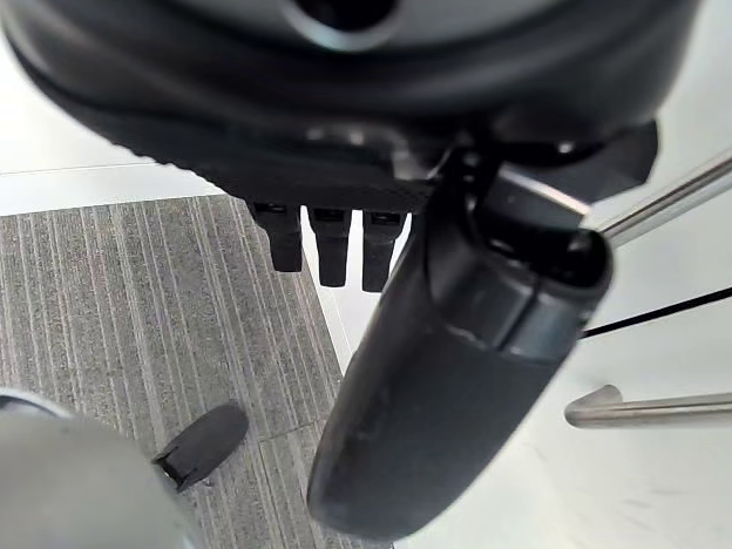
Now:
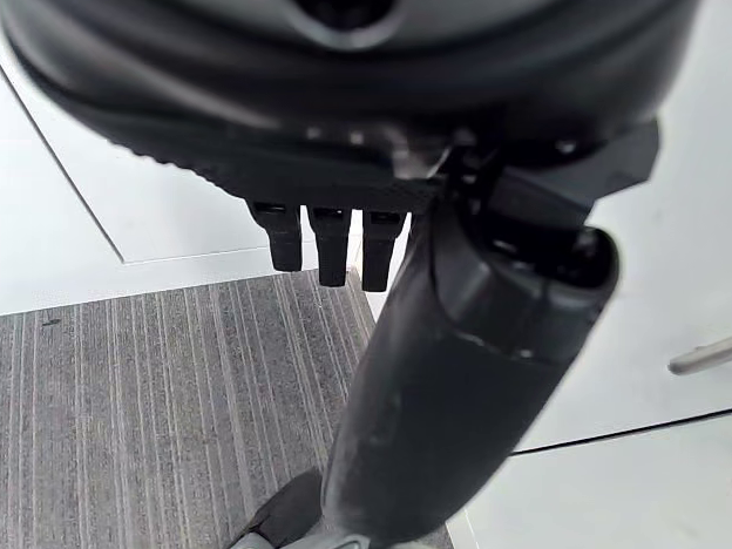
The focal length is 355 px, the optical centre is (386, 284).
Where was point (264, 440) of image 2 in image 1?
[177, 373]
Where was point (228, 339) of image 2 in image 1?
[134, 267]
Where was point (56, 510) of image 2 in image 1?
out of view
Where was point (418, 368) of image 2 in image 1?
on the gripper
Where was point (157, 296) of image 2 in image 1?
[49, 215]
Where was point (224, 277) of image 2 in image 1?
[128, 197]
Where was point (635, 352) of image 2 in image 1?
hidden
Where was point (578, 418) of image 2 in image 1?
hidden
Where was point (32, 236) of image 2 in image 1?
out of view
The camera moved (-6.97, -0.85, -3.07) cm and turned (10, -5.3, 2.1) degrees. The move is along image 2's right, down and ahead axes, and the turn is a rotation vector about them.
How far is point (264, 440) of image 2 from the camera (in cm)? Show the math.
In image 1: (177, 373)
Lens distortion: small
Without the rotation = (177, 373) rotated by (-10, 5.3, -2.1) degrees = (212, 444)
Disparity in x = 212 - 264 = -52 px
Pixels from centre = 212 - 386 = -174 px
Depth = (focal length * move right - pixels from centre * move ahead) / disparity = (355 * (-6.97) - (-174) * (-3.07)) / (-52) = (-2474.35 - 534.18) / (-52) = -3008.53 / (-52) = 57.9 cm
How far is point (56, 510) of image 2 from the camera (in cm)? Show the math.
In image 1: out of view, so can't triangulate
Depth by eye ≈ 49.2 cm
